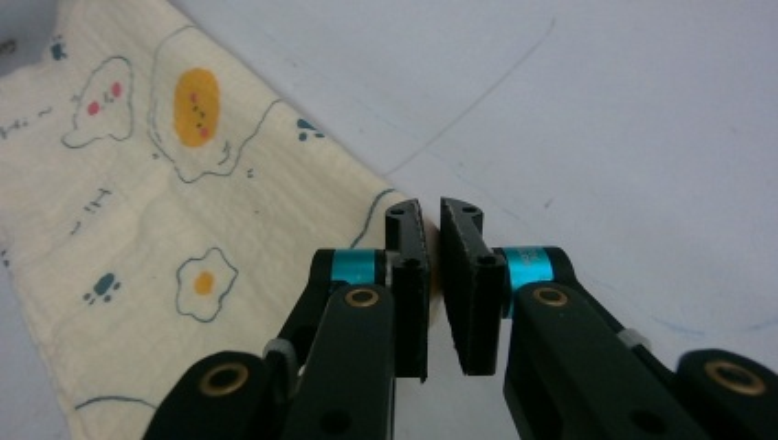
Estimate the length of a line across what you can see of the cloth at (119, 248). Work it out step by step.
Physical size ≈ 15.3 cm
Edges: (39, 346), (259, 79)
Size in the image = sqrt((259 - 39)^2 + (346 - 79)^2) = 346 px
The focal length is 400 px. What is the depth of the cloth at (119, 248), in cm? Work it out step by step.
Distance = focal length * physical size / size in the image = 400 * 15.3 / 346 = 17.7 cm
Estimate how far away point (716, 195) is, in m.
0.14
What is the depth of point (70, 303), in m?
0.17
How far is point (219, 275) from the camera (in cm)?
16.8
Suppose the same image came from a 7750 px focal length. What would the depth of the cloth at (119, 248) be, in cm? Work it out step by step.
Distance = focal length * physical size / size in the image = 7750 * 15.3 / 346 = 342.7 cm
